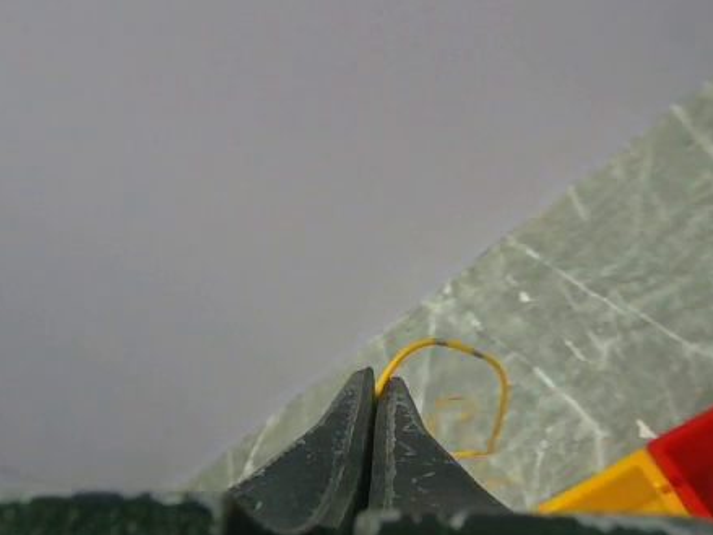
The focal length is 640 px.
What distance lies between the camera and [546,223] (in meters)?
0.711

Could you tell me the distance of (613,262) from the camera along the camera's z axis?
635mm

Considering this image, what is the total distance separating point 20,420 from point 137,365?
126 mm

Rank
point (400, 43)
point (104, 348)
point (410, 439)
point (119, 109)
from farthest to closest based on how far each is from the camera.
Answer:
point (104, 348)
point (400, 43)
point (119, 109)
point (410, 439)

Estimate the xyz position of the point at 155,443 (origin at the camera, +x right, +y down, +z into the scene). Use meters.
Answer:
(-0.230, 0.202, 0.734)

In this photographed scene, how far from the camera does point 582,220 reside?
0.688 m

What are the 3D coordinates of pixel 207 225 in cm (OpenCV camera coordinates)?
(-13.7, -3.8, 60.7)

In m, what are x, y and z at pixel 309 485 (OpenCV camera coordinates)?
(-0.006, 0.028, 0.082)

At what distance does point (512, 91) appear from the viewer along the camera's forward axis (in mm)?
638

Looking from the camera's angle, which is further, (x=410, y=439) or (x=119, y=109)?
(x=119, y=109)

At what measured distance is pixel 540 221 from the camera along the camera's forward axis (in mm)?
717

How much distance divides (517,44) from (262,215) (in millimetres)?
293

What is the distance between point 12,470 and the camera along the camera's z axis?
0.687 metres

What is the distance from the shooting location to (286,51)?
1.785 ft

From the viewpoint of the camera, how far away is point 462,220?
704 millimetres

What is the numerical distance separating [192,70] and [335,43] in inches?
4.73

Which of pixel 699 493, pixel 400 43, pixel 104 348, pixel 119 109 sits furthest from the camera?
pixel 104 348

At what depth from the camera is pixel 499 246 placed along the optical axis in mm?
729

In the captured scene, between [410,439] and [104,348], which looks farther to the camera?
[104,348]

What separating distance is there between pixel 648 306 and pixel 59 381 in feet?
1.910

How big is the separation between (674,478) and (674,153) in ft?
1.290

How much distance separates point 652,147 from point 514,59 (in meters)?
0.204

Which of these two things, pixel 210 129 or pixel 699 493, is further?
pixel 210 129
